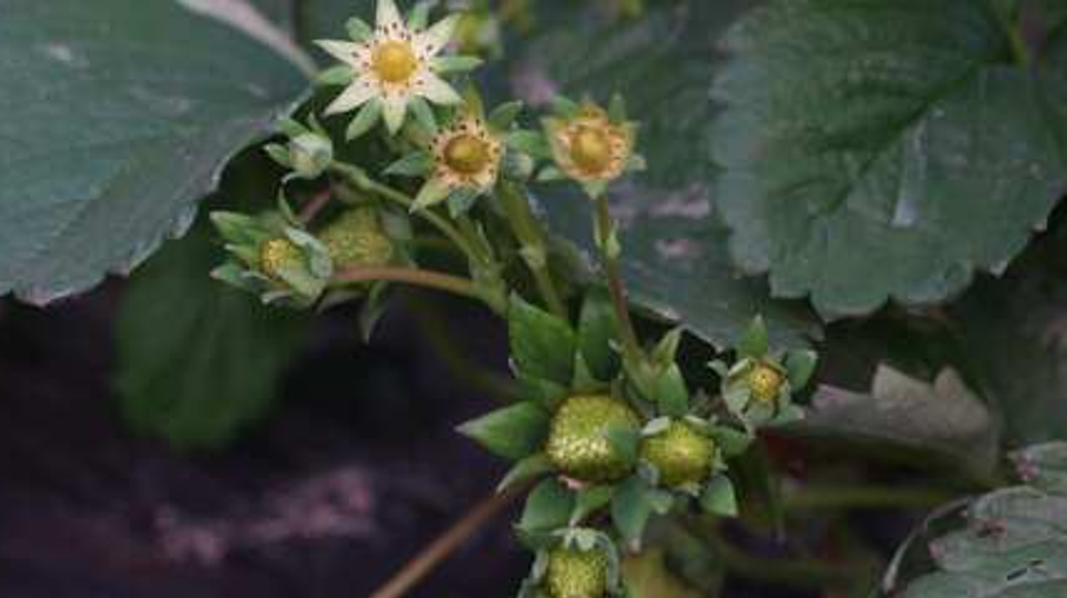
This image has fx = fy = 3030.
For a two-finger grasp, how wide is the serrated green leaf @ <198, 350>?

Around 3.4 cm

depth from camera for the serrated green leaf @ <198, 350>

Around 53.2 cm

Planning a pinch grasp on the green stem @ <866, 499>: how wide is it?

Around 0.3 cm

Measure the width of the unripe green strawberry @ <589, 437> from the image.

Around 1.1 cm

what depth is the unripe green strawberry @ <589, 437> at

Around 37.9 cm

Range to the green stem @ <866, 499>?

Around 46.4 cm

